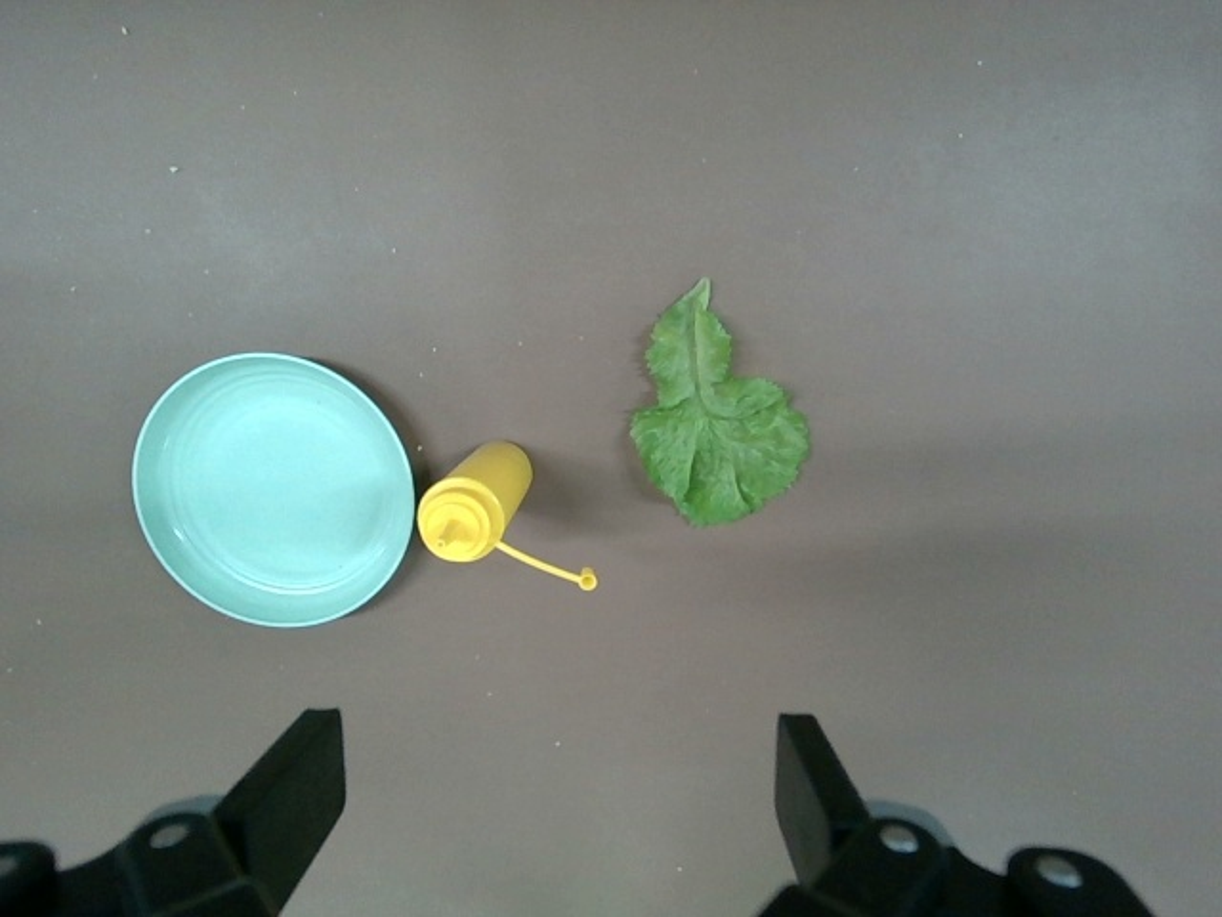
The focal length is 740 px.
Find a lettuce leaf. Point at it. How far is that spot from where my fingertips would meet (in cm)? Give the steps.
Where the fingertips would meet: pixel (567, 731), depth: about 16.4 cm
Lettuce leaf: pixel (716, 419), depth: about 52.1 cm
Forward = object depth - fingertip depth = 52.1 - 16.4 = 35.7 cm
Right of the fingertips: about 8.2 cm
Down from the fingertips: about -9.0 cm
Distance = sqrt(forward^2 + right^2 + down^2) = sqrt(35.7^2 + 8.2^2 + (-9.0)^2) = 37.7 cm
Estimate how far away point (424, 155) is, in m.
0.496
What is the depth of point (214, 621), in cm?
56.3
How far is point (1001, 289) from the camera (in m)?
0.514
